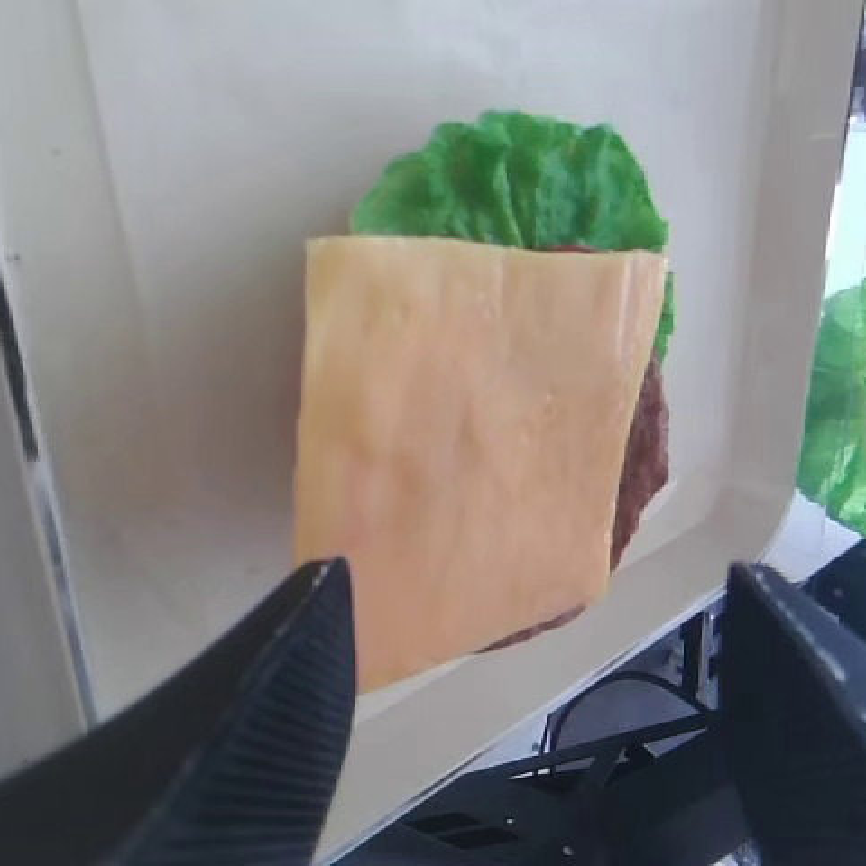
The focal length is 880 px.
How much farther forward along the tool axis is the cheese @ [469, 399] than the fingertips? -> 50 millimetres
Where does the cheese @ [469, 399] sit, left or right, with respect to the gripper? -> Left
